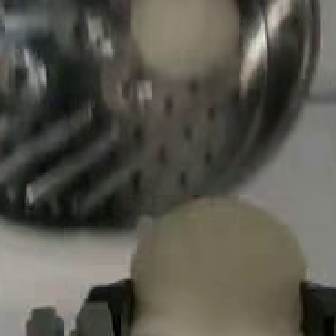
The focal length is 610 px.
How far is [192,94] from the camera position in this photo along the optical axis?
1.355 ft

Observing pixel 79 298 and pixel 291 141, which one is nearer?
pixel 79 298

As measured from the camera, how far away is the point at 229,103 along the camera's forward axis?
16.06 inches

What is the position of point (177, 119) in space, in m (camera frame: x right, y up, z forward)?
(0.007, 0.034, 0.418)

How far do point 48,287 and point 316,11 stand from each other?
311 mm

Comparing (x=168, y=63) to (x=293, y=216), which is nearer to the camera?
(x=168, y=63)

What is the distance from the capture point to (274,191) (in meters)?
0.59

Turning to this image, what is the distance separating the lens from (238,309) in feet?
0.71

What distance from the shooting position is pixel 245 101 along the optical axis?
398mm

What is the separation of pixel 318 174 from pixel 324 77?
105mm

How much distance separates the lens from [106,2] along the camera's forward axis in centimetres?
42.6

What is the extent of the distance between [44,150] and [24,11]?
98mm

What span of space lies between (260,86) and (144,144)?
8.8 centimetres

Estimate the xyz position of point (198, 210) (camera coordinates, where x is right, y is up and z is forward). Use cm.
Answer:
(1.2, -1.6, 23.5)

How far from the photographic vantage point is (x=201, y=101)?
0.41m

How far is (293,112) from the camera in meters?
0.36
